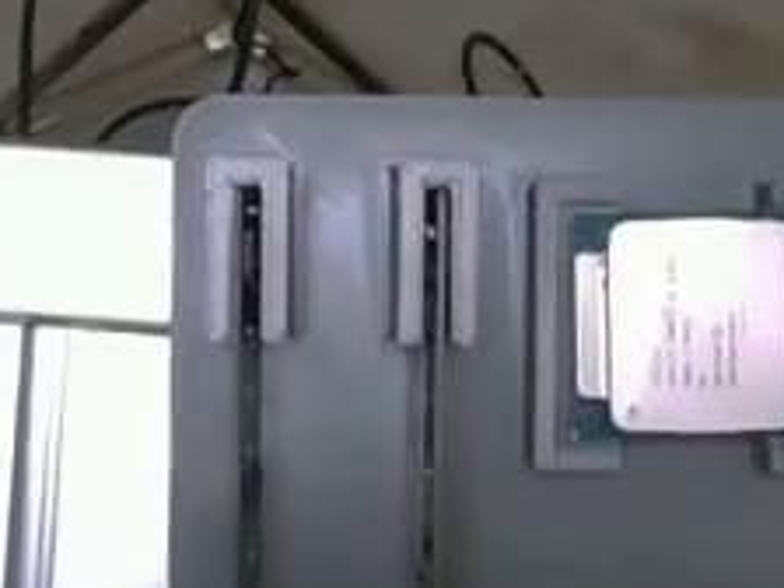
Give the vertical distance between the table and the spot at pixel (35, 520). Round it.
It's 0 cm up.
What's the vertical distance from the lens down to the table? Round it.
It's 29 cm up.
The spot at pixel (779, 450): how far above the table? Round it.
Its height is 2 cm.
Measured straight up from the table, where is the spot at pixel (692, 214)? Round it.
Its height is 2 cm.
